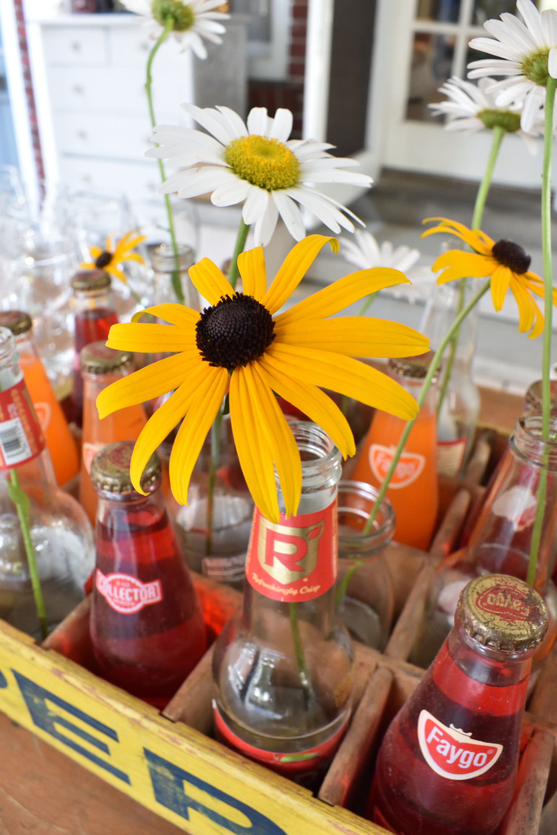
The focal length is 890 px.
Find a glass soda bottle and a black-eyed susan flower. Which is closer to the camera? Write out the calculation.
Glass soda bottle: pixel (288, 631), depth ≈ 36.4 cm
Black-eyed susan flower: pixel (259, 367), depth ≈ 29.8 cm
Comparison: 29.8 < 36.4
Closer to the camera: black-eyed susan flower
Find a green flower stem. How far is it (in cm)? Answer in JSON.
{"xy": [474, 225], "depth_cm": 42.5}
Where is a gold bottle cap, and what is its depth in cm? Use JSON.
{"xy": [503, 613], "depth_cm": 31.3}
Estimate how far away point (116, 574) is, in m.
0.396
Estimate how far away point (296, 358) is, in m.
0.297
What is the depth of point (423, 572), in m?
0.456
